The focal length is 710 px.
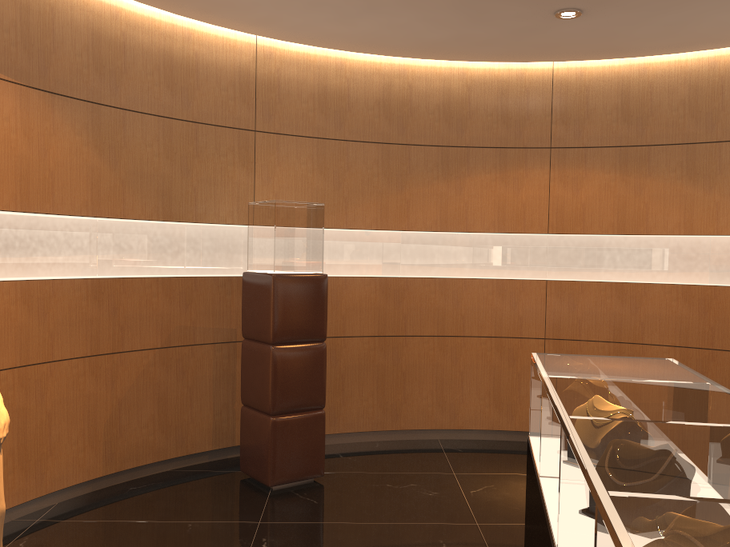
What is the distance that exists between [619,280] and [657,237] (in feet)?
1.53

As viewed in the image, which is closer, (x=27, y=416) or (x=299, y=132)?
(x=27, y=416)

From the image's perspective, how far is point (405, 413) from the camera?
20.4 ft

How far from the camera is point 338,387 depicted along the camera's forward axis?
6.05 m

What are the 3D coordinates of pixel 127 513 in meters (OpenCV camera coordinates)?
(-1.48, 1.50, 4.42)

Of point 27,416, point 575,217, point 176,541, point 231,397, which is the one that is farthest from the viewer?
point 575,217

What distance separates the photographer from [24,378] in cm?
427

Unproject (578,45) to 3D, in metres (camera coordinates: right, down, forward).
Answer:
(1.67, -1.78, 5.56)

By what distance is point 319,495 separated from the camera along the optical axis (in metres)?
4.81

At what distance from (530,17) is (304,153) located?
204cm

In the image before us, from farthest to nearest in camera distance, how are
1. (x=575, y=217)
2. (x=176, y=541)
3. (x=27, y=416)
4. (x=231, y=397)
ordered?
(x=575, y=217) > (x=231, y=397) > (x=27, y=416) > (x=176, y=541)

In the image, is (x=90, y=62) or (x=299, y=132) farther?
(x=299, y=132)

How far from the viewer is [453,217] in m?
6.22

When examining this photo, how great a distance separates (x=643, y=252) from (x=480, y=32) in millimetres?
2286

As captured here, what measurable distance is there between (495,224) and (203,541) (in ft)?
11.8

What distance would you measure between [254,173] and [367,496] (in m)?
2.60

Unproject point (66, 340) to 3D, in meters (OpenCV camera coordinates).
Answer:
(-1.90, 0.43, 4.55)

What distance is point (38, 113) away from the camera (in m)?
4.32

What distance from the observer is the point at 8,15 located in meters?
4.11

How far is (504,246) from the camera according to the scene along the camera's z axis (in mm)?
6224

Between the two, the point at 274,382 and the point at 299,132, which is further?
the point at 299,132

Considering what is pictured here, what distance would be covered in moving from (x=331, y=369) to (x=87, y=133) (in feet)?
8.80

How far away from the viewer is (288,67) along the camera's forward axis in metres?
5.76
